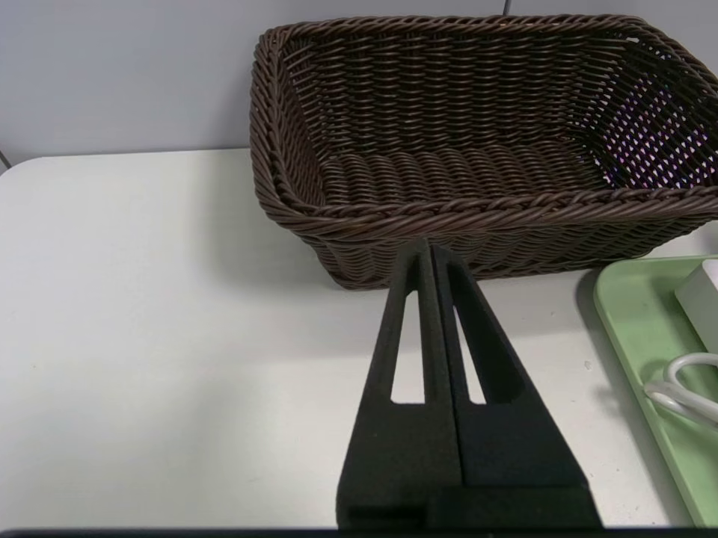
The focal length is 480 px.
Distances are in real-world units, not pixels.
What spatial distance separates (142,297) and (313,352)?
0.12 meters

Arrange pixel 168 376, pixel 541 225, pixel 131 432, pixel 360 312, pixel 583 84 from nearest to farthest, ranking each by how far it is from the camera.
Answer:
pixel 541 225
pixel 131 432
pixel 168 376
pixel 360 312
pixel 583 84

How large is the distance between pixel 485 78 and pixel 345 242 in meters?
0.21

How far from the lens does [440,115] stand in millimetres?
388

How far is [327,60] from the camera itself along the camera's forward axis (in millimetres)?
352

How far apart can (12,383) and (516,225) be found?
29.4 centimetres

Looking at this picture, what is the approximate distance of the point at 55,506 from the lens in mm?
242

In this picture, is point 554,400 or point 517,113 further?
point 517,113

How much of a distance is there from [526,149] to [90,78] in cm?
34.6

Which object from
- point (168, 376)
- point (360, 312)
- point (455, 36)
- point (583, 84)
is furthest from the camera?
point (583, 84)

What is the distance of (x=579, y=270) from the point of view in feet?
1.10

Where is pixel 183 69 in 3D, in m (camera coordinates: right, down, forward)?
(-0.131, -0.150, 0.370)

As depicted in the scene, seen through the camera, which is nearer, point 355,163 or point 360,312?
point 360,312

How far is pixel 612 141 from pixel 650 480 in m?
0.26

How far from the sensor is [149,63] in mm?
365

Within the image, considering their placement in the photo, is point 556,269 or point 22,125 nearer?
point 556,269

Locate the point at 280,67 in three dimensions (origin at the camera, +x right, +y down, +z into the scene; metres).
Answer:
(-0.051, -0.133, 0.321)

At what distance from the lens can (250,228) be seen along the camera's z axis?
0.36 m

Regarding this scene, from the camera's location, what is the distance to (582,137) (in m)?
0.40

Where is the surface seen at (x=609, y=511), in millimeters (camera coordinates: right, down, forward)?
(126, 123, 233)

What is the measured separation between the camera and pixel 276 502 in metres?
0.24

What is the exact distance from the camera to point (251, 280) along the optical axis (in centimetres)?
33.3

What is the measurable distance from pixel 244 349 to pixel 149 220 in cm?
14.3
